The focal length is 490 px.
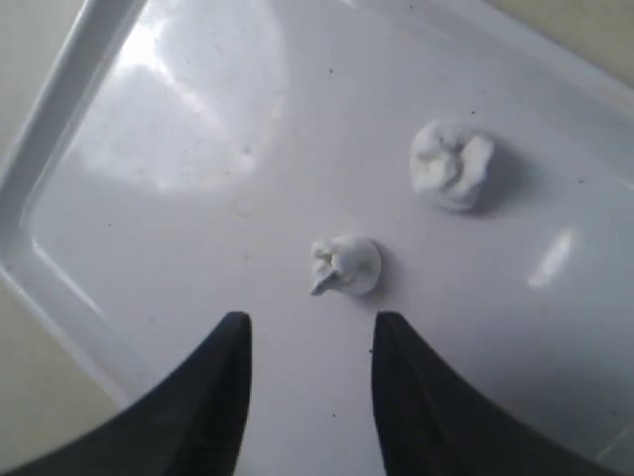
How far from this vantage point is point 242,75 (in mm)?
180

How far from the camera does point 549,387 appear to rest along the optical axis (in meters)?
0.149

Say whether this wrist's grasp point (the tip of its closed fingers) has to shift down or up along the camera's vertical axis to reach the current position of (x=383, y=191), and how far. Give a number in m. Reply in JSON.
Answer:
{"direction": "up", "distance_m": 0.041}

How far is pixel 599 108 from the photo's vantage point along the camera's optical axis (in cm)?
13.7

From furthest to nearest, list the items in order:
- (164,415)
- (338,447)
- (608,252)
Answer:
(338,447), (608,252), (164,415)

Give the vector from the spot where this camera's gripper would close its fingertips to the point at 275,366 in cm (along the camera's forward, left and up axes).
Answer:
(6.1, 1.4, -2.3)

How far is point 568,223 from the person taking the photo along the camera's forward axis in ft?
0.477

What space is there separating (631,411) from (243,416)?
11.3 cm

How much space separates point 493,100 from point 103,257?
0.163 metres

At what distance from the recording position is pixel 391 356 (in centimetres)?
9.7

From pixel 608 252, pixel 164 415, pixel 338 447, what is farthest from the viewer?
pixel 338 447

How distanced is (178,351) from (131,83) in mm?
109

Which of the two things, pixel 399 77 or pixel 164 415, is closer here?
pixel 164 415

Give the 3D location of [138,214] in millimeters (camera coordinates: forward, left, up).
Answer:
(200, 72, 1)

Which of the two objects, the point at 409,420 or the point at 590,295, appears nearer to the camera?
the point at 409,420

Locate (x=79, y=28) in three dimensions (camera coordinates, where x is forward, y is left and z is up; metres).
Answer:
(0.196, 0.094, 0.075)

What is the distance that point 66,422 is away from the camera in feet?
0.725

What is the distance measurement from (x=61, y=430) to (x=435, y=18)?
230mm

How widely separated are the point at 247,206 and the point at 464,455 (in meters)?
0.132

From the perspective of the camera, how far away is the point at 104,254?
0.206m

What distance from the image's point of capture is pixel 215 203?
187 mm

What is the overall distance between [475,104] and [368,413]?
109 millimetres

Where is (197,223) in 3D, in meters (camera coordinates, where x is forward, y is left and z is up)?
(0.190, 0.046, -0.002)

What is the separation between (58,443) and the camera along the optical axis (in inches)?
8.80

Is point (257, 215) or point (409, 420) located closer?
point (409, 420)

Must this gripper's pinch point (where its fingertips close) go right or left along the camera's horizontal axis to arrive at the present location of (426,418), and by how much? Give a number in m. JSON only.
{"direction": "right", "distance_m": 0.017}

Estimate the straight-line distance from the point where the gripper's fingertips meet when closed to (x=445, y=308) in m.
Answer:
0.058
